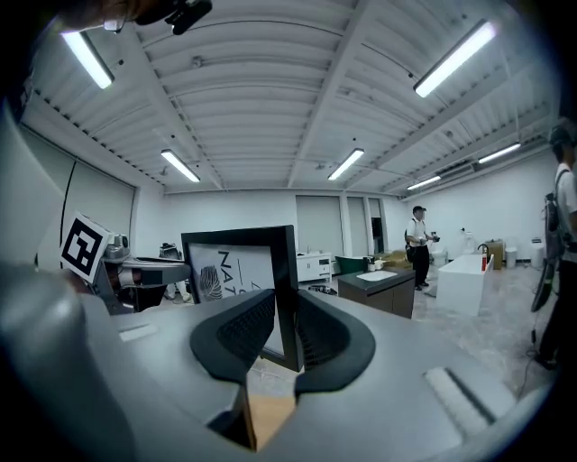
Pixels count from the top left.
[INFO] the spot at pixel (257, 116) camera depth: 1.57 meters.
[INFO] depth order the spot at pixel (326, 261) vs the spot at pixel (307, 120) - farther: The spot at pixel (326, 261).
[INFO] distance from the spot at pixel (326, 261) to the spot at pixel (198, 134): 3.84 meters.
[INFO] depth excess of the spot at pixel (182, 212) over the spot at pixel (257, 133): 1.54 meters.
